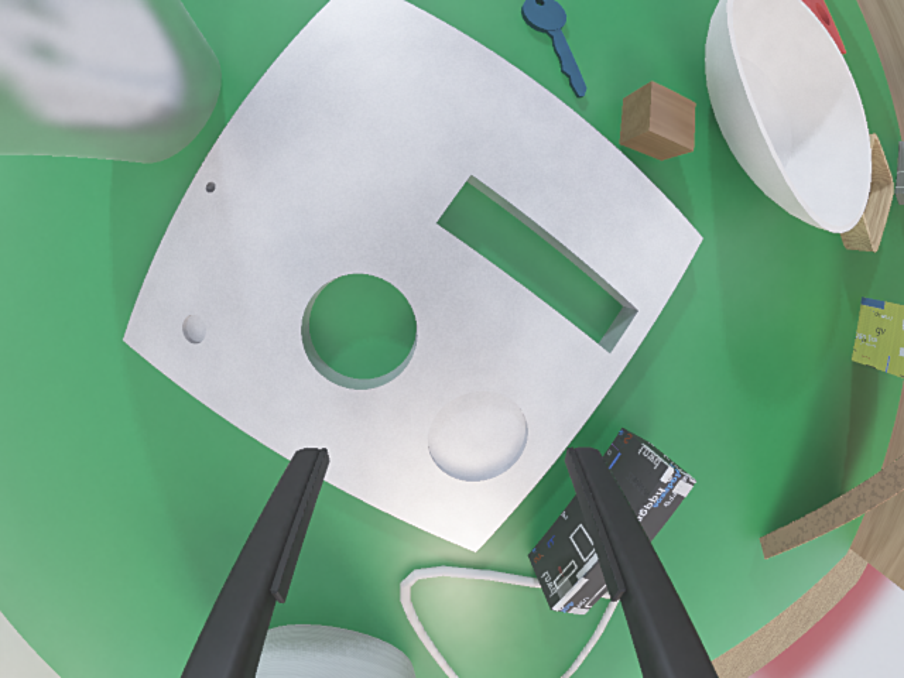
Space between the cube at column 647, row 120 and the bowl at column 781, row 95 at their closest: 11 millimeters
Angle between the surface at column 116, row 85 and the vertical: 6 deg
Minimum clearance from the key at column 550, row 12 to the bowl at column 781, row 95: 54 millimeters
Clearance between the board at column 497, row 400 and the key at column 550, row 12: 12 millimeters
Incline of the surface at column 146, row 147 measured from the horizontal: 84 deg
